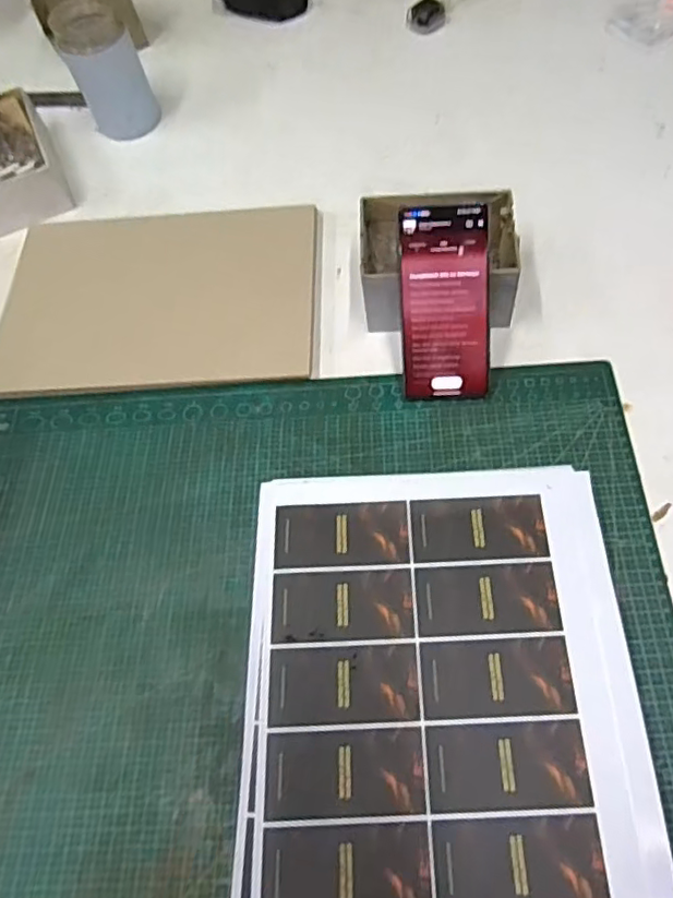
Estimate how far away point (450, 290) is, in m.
0.52
